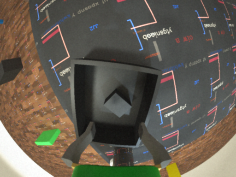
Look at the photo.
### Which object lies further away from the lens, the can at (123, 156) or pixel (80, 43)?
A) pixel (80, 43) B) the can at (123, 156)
B

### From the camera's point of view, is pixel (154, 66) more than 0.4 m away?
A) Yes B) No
B

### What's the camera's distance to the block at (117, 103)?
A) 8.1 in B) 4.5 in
A

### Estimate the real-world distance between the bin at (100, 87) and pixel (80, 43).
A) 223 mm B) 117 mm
B

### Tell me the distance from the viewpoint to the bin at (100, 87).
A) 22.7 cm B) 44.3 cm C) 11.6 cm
A

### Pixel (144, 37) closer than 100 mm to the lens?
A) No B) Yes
A

